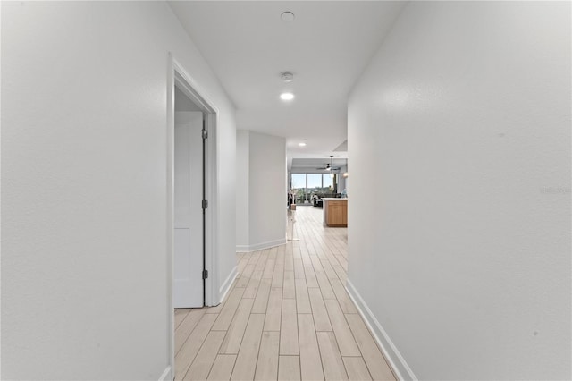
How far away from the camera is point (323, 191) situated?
758 inches

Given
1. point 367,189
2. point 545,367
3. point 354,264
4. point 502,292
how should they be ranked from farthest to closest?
point 354,264, point 367,189, point 502,292, point 545,367

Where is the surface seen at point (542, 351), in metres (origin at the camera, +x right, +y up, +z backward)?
(0.74, -0.46, -0.79)

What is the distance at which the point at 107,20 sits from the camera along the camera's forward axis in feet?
3.69

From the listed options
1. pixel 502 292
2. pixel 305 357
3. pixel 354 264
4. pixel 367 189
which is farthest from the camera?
pixel 354 264

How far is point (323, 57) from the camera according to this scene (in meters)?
2.38

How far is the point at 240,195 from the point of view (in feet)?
17.4

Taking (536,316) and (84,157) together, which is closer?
(536,316)

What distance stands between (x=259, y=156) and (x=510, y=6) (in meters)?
4.79

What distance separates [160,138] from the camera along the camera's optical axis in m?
1.61

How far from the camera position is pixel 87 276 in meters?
1.00

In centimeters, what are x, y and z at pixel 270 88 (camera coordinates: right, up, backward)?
(-18, 116, -312)

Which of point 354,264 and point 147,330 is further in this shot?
point 354,264

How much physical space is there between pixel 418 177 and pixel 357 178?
1.31 metres

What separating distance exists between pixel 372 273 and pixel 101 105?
7.24ft

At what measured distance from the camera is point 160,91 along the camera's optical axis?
1.60m

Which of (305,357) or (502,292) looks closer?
(502,292)

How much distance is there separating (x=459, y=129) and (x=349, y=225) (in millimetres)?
2222

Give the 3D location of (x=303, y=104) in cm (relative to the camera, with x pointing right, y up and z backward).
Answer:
(23, 116, -371)

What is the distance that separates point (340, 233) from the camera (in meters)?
7.55

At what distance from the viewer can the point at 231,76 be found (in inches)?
110

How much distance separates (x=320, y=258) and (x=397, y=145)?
3.34m

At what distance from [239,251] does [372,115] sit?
3.74 metres
